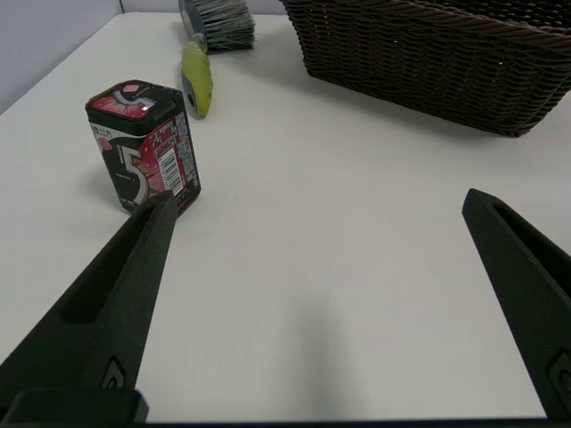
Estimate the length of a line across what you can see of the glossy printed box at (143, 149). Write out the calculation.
True size ≈ 5.2 cm
Opposite edges: (103, 159), (191, 139)
Size in pixels = √((191 − 103)² + (159 − 139)²) = 90 px
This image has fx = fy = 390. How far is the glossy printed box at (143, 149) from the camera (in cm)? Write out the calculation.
Depth = focal length × true size / size in pixels = 390 × 5.2 / 90 = 22.5 cm
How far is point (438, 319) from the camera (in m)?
0.205
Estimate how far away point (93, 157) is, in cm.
31.1
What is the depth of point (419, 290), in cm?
21.9
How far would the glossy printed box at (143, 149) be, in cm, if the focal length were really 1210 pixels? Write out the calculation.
Depth = focal length × true size / size in pixels = 1210 × 5.2 / 90 = 69.9 cm
